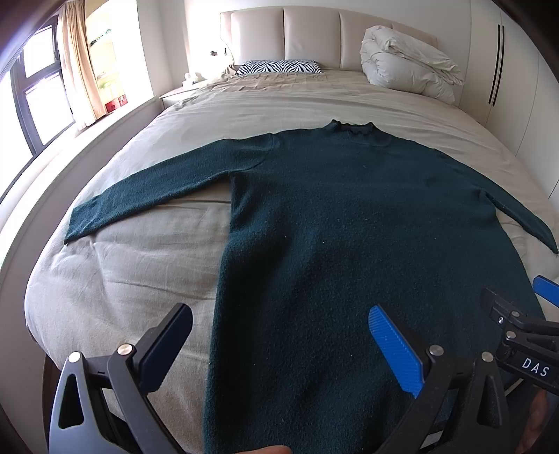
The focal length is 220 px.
the surface at (231, 65) or the surface at (168, 198) nearer to camera The surface at (168, 198)
Can the camera see the bed right now? Answer yes or no. Yes
Along the viewing direction, how far away is the surface at (360, 167)? Round it. 33 cm
